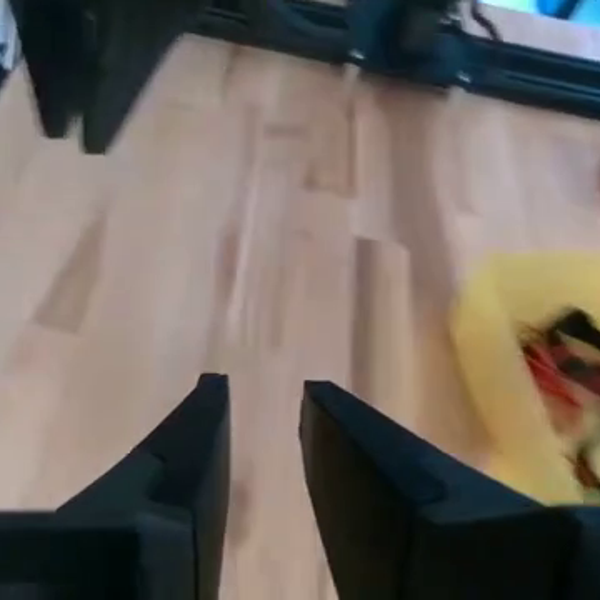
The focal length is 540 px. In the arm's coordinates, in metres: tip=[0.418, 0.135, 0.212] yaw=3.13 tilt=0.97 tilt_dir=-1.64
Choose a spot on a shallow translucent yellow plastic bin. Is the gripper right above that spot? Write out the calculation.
Shallow translucent yellow plastic bin: pixel (527, 285)
Spot straight below the gripper: (209, 568)
Gap right in the picture ≈ 0.211 m
Gap up in the picture ≈ 0.170 m
Picture right, in the arm's axes = (cos(yaw), sin(yaw)) = (cos(3.13), sin(3.13)) = (-1.000, 0.012)
Picture up, in the arm's axes = (-sin(yaw), cos(yaw)) = (-0.012, -1.000)
Move = gap right × picture right + gap up × picture up = 0.211 × (-1.000, 0.012) + 0.170 × (-0.012, -1.000) = (-0.213, -0.167) m
New position = tip + move = (0.418, 0.135) + (-0.213, -0.167) = (0.205, -0.032) m
Length of the move = √((-0.213)² + (-0.167)²) = 0.271 m
Lined up (within 0.02 m)? 0.271 ≥ 0.02, so no
